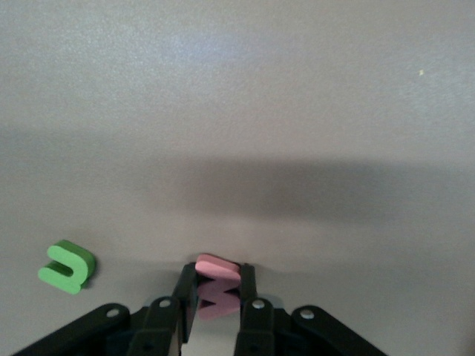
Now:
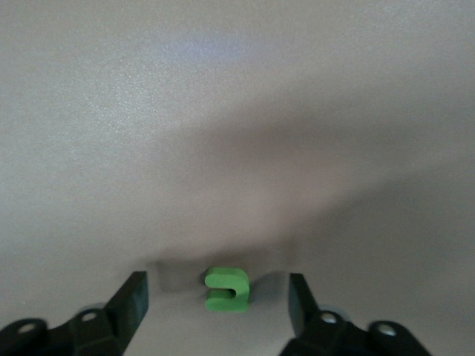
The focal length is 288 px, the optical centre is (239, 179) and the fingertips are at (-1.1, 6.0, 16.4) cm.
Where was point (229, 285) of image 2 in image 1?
[69, 263]
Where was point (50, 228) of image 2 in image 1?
out of view
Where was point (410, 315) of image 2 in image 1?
out of view
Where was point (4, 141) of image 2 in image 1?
out of view
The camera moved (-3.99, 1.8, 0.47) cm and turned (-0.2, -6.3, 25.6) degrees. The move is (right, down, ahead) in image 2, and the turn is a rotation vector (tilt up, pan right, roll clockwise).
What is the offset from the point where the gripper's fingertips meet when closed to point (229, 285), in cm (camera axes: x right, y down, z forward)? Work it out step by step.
Match in image 1: (69, 263)
Lens distortion: small
Corrected for the turn = (69, 263) rotated by (0.2, 6.3, -25.6) degrees = (157, 313)
Parallax in x = 157 - 229 = -72 px
Pixels from centre = 157 - 239 = -82 px
Depth = (focal length · move right - pixels from centre · move ahead) / parallax = (288 · (-3.99) - (-82) · 0.47) / (-72) = (-1149.12 - (-38.54)) / (-72) = -1110.58 / (-72) = 15.4 cm
Right of the camera = (x - centre x) · depth / focal length = (229 - 239) · 15.4 / 288 = -0.5 cm
Down from the camera = (y - centre y) · depth / focal length = (285 - 179) · 15.4 / 288 = 5.7 cm
Offset = (right, down, depth) - fingertips = (-0.5, 5.7, 15.4) - (-1.1, 6.0, 16.4) = (0.6, -0.3, -1.0) cm
Would closing now pinch that exact spot? yes
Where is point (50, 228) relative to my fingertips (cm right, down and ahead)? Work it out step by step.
Match in image 1: out of view, so can't triangulate
Depth by eye ≈ 15.8 cm
Right of the camera ≈ -10.5 cm
Down from the camera ≈ 2.8 cm
Offset = (right, down, depth) - fingertips = (-10.5, 2.8, 15.8) - (-1.1, 6.0, 16.4) = (-9.4, -3.2, -0.6) cm
Would closing now pinch that exact spot? no
